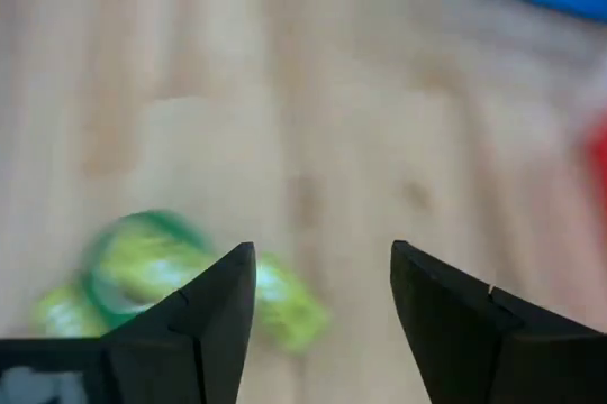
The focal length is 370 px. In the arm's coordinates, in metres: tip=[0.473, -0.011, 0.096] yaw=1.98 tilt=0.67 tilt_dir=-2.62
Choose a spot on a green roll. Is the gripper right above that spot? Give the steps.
Green roll: pixel (146, 264)
Going straight down, the gripper lands at: (331, 290)
Offset right in the picture ~ -0.089 m
Offset up in the picture ~ 0.009 m
Picture right, in the arm's axes = (cos(yaw), sin(yaw)) = (cos(1.98), sin(1.98)) = (-0.398, 0.917)
Picture up, in the arm's axes = (-sin(yaw), cos(yaw)) = (-0.917, -0.398)
Move = offset right * picture right + offset up * picture up = -0.089 * (-0.398, 0.917) + 0.009 * (-0.917, -0.398) = (0.027, -0.085) m
Goal = tip + move = (0.473, -0.011) + (0.027, -0.085) = (0.500, -0.096) m
Length of the move = sqrt(0.027**2 + (-0.085)**2) = 0.089 m
Lined up (within 0.02 m)? 0.089 >= 0.02, so no
